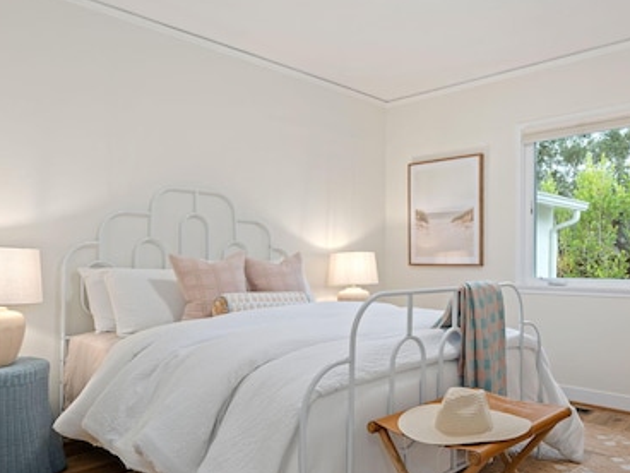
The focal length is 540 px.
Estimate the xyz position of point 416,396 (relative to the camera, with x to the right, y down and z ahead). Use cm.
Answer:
(38, 59, 196)

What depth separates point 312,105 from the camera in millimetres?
4427

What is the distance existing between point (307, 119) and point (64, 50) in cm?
173

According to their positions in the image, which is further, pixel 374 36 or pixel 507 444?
pixel 374 36

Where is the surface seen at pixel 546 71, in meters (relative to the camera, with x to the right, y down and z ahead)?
(1.68, -1.19, 3.78)

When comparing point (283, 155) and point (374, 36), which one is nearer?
point (374, 36)

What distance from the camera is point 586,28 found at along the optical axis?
10.5 ft

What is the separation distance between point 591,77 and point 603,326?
66.8 inches

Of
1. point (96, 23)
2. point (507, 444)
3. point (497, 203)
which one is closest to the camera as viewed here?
point (507, 444)

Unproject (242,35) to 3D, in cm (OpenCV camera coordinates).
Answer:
(-45, -129, 367)

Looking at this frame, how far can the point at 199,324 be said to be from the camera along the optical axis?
2.39m

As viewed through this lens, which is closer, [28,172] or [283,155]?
[28,172]

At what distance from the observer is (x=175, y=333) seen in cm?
232

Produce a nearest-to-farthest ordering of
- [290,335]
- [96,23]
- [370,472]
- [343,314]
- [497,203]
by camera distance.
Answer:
1. [370,472]
2. [290,335]
3. [343,314]
4. [96,23]
5. [497,203]

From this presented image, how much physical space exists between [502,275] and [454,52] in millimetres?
1651

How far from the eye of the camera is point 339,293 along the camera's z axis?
4179 millimetres

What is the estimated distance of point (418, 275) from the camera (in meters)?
4.63

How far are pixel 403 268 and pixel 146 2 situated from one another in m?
2.77

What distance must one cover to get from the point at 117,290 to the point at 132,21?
1.64 metres

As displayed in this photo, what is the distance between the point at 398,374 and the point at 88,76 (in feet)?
8.23

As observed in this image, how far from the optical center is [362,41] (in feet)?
12.0

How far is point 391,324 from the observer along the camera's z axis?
2.45 metres

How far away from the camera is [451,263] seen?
14.3 ft
